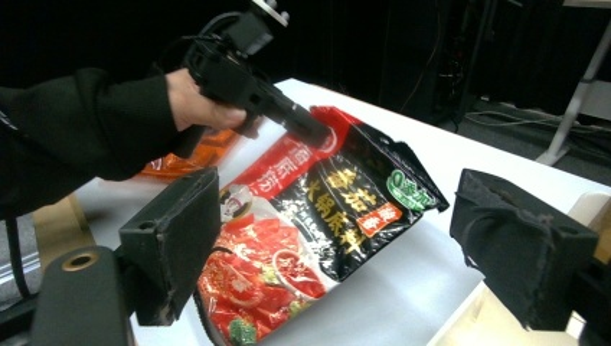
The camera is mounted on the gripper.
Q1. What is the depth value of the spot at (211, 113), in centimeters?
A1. The spot at (211, 113) appears at a camera distance of 27.2 cm.

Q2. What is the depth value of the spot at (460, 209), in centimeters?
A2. The spot at (460, 209) appears at a camera distance of 9.1 cm.

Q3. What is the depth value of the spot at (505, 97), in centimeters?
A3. The spot at (505, 97) appears at a camera distance of 203.4 cm.

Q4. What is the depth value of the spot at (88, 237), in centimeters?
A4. The spot at (88, 237) appears at a camera distance of 35.8 cm.

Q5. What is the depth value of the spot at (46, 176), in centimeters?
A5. The spot at (46, 176) appears at a camera distance of 28.4 cm.

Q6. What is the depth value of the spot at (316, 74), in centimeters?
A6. The spot at (316, 74) appears at a camera distance of 174.8 cm.

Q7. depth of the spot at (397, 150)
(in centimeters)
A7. The spot at (397, 150) lies at roughly 24.3 cm from the camera.

